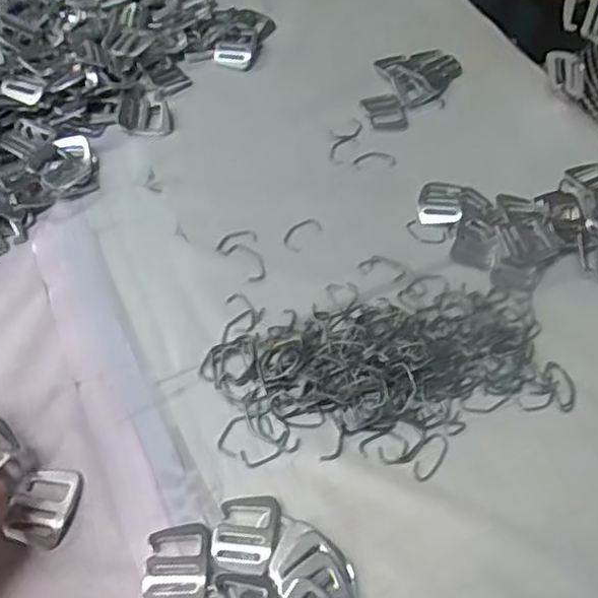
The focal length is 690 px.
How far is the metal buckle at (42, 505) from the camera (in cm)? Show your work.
Edges: (55, 469), (28, 546)
Physical size ~ 4.8 cm
Size in pixels = sqrt((55 - 28)**2 + (546 - 469)**2) = 82 px
Distance = focal length * physical size / size in pixels = 690 * 4.8 / 82 = 40.4 cm
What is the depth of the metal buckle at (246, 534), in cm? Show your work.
Edges: (246, 497), (246, 573)
Physical size ~ 4.5 cm
Size in pixels = 573 - 497 = 76 px
Distance = focal length * physical size / size in pixels = 690 * 4.5 / 76 = 40.9 cm
